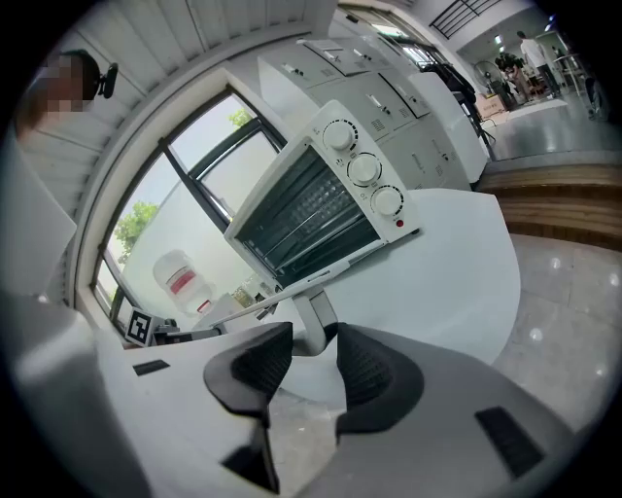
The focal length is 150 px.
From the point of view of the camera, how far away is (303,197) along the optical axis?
12.28 inches

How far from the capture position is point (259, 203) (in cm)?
31.9

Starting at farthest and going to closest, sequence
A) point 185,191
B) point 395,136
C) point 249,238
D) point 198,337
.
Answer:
point 185,191, point 395,136, point 249,238, point 198,337

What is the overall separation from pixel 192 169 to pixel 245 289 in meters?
1.33

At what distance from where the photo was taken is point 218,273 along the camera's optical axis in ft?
4.37

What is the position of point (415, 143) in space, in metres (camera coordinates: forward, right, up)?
(0.706, 0.638, 0.671)

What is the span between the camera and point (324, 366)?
17.3 centimetres

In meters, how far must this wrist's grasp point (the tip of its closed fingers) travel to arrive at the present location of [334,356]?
0.12

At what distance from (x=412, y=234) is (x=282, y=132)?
1441mm

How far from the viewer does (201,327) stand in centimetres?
75.4

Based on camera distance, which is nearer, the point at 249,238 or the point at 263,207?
the point at 263,207

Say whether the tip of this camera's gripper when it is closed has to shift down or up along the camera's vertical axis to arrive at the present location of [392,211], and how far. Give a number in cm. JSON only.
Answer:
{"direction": "up", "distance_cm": 11.4}

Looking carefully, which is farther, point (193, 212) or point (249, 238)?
point (193, 212)

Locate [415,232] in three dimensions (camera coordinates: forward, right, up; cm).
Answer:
(25.8, 19.9, 3.3)

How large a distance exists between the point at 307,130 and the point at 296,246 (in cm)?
26.0

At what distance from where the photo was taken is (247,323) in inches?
37.48

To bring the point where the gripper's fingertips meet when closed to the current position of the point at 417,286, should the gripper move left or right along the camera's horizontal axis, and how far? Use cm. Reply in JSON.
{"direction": "right", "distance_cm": 14.7}

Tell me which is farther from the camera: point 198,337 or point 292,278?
point 292,278

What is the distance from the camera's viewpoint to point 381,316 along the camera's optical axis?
18.1 cm

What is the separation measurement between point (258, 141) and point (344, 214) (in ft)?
5.12

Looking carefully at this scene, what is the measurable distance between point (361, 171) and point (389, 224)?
0.10 m

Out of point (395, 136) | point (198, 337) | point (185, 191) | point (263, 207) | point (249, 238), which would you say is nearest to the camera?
point (198, 337)

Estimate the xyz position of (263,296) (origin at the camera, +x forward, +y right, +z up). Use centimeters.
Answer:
(145.9, -52.8, -48.7)

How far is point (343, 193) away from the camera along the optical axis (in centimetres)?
26.8

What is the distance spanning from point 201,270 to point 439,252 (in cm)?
175.8

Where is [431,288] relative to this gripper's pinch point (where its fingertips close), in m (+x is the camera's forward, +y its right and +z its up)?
(0.050, 0.155, 0.004)

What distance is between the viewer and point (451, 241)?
0.588 ft
